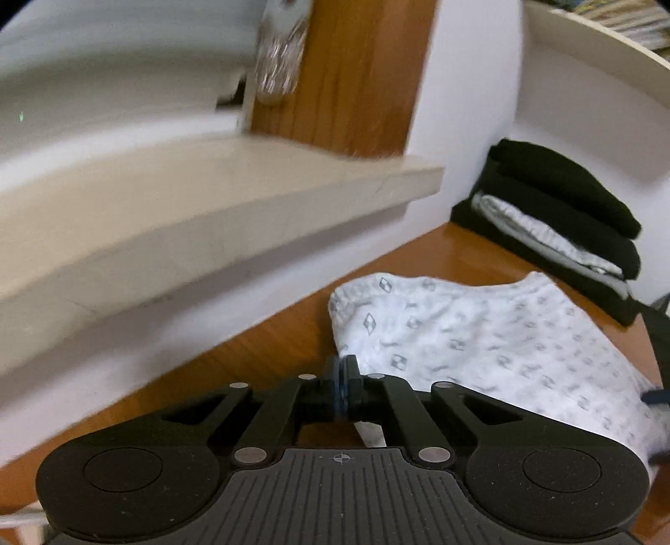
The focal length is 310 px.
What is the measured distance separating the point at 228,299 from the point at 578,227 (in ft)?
1.63

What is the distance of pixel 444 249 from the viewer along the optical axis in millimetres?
373

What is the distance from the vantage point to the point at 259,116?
21.2 cm

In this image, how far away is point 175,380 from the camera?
0.521ft

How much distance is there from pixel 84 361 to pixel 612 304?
0.59 m

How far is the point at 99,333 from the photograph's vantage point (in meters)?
0.11

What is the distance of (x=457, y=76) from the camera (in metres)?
0.27

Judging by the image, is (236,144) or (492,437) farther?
(236,144)

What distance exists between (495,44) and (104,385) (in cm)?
54.8

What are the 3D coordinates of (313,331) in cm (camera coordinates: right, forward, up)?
(-2.1, 21.7, -3.2)

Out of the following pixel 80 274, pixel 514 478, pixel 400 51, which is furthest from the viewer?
pixel 400 51

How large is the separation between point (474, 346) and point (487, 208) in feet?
1.03

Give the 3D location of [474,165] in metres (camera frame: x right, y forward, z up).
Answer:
(0.204, 0.434, 0.187)

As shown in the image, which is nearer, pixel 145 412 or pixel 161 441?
pixel 161 441

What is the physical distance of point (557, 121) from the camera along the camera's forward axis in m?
0.50

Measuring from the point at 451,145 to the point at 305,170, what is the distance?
0.26 metres

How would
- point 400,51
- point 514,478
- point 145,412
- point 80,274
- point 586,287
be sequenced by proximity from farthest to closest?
1. point 586,287
2. point 400,51
3. point 145,412
4. point 80,274
5. point 514,478

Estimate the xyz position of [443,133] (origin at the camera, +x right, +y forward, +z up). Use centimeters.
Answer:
(11.0, 30.4, 16.7)

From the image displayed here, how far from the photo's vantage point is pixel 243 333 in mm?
202

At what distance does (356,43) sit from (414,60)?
0.05 meters

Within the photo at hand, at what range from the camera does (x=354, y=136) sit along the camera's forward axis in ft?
0.61

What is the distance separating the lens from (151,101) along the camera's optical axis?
153 millimetres

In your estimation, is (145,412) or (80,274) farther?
(145,412)
